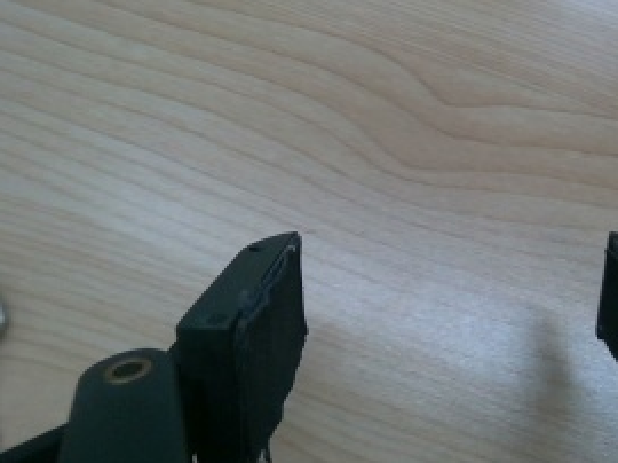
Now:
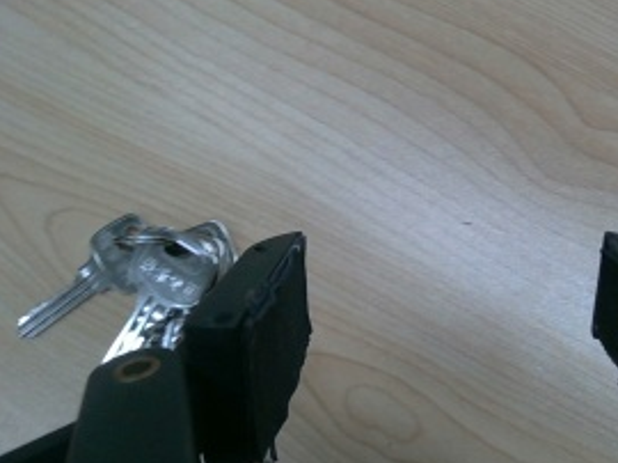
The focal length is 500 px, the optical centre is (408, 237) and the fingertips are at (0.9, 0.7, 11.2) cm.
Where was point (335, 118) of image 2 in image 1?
[145, 135]
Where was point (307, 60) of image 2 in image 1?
[113, 79]
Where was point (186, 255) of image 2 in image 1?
out of view
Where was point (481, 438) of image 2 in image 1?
out of view
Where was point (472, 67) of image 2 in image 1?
[307, 62]
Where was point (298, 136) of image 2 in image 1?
[98, 161]
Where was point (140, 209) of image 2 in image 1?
out of view
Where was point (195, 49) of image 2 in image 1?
out of view
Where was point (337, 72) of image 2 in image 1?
[149, 86]
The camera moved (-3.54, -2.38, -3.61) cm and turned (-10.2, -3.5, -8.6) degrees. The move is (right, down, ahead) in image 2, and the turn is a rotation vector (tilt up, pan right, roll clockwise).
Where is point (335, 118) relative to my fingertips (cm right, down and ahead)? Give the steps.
Same point in image 1: (145, 135)
Lens distortion: small
Without the rotation = (145, 135) rotated by (10.2, 3.5, 8.6) degrees = (194, 4)
Parallax in x = 194 - 335 = -141 px
Pixels from centre = 194 - 408 = -214 px
Depth = (focal length * move right - pixels from centre * move ahead) / parallax = (500 * (-3.54) - (-214) * (-3.61)) / (-141) = (-1770 - 772.54) / (-141) = -2542.54 / (-141) = 18.0 cm
Right of the camera = (x - centre x) * depth / focal length = (335 - 408) * 18.0 / 500 = -2.6 cm
Down from the camera = (y - centre y) * depth / focal length = (118 - 237) * 18.0 / 500 = -4.3 cm
From the fingertips = (right, down, depth) - fingertips = (-2.6, -4.3, 18.0) - (0.9, 0.7, 11.2) = (-3.5, -5.0, 6.8) cm
Between the fingers? no
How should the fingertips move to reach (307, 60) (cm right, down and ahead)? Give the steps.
Same point in image 1: (113, 79)
Lens distortion: small
Without the rotation = (113, 79) rotated by (10.2, 3.5, 8.6) degrees = (165, -62)
Parallax in x = 165 - 307 = -142 px
Pixels from centre = 165 - 408 = -243 px
Depth = (focal length * move right - pixels from centre * move ahead) / parallax = (500 * (-3.54) - (-243) * (-3.61)) / (-142) = (-1770 - 877.23) / (-142) = -2647.23 / (-142) = 18.6 cm
Right of the camera = (x - centre x) * depth / focal length = (307 - 408) * 18.6 / 500 = -3.8 cm
Down from the camera = (y - centre y) * depth / focal length = (60 - 237) * 18.6 / 500 = -6.6 cm
From the fingertips = (right, down, depth) - fingertips = (-3.8, -6.6, 18.6) - (0.9, 0.7, 11.2) = (-4.7, -7.3, 7.4) cm
Between the fingers? no
